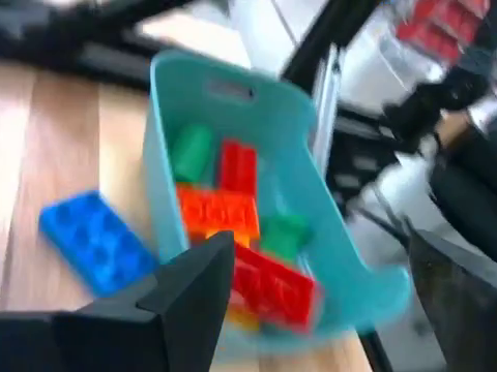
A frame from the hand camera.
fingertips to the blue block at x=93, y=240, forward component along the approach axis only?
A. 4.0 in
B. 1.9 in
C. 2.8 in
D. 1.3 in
C

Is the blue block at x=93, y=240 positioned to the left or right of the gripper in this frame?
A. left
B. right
A

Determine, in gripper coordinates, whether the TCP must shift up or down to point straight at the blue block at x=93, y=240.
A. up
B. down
B

